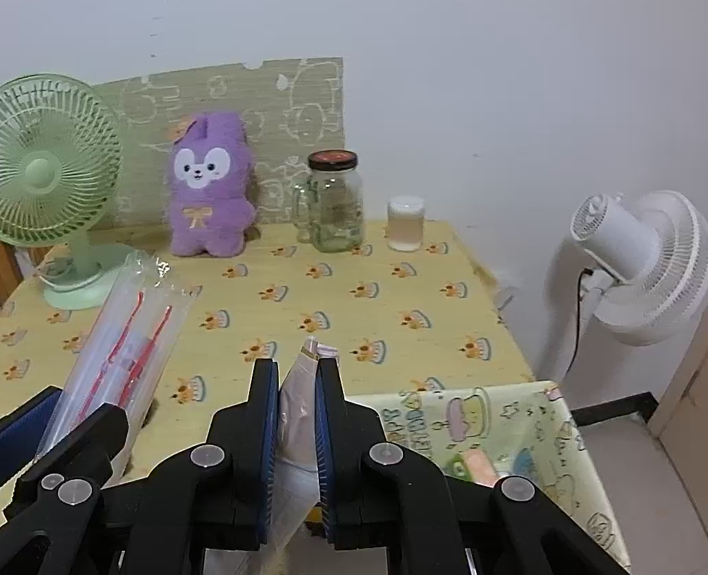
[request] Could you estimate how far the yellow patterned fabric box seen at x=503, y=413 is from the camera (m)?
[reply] 0.273 m
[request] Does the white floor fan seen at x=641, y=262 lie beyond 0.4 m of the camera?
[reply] yes
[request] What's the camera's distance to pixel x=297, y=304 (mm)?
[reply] 523 mm
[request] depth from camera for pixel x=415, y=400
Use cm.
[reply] 26.4 cm
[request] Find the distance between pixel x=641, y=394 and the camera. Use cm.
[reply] 116.8 cm
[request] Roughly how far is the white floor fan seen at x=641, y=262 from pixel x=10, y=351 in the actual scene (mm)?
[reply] 955 mm
